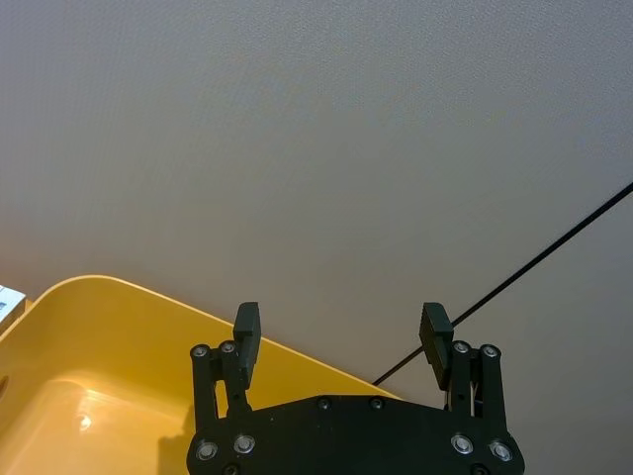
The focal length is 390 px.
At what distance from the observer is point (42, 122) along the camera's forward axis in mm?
193

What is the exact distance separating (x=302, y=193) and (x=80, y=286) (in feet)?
0.500

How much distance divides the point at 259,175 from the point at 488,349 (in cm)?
12.9

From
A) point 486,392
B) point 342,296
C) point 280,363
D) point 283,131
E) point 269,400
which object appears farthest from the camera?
point 269,400

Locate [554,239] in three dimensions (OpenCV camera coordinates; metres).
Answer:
(0.118, 0.001, 0.193)

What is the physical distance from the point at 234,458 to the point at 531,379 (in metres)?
0.234

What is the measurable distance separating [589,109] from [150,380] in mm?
322

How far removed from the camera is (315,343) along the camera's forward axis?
10.81 inches

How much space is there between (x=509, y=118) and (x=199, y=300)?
211mm

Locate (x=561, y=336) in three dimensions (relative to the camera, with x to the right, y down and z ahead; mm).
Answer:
(148, 60, 234)

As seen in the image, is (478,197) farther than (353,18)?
Yes

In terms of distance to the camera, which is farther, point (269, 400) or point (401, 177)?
point (269, 400)

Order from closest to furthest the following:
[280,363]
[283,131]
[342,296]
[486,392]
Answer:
[486,392] → [283,131] → [342,296] → [280,363]

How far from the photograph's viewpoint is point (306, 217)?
0.680 feet

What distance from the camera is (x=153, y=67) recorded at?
0.168 m

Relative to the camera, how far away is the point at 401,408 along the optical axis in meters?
0.117

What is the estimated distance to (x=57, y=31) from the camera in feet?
0.538

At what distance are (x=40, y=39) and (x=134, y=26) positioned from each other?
46mm

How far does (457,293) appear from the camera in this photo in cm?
22.5

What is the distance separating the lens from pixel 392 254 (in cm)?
21.5

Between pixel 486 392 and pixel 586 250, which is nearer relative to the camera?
pixel 486 392

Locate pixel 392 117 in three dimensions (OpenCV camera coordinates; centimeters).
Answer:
(3.2, -5.2, 16.7)

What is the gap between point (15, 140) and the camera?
0.660 feet
